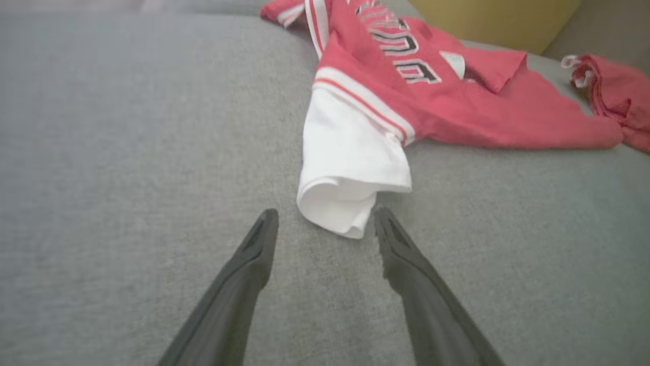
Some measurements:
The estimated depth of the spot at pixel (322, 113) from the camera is fifteen centimetres.
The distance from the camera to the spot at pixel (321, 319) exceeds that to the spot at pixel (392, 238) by three centimetres.
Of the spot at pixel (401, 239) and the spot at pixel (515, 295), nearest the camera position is the spot at pixel (401, 239).
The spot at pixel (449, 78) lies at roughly twenty-two centimetres from the camera.
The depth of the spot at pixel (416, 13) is sixty-one centimetres.
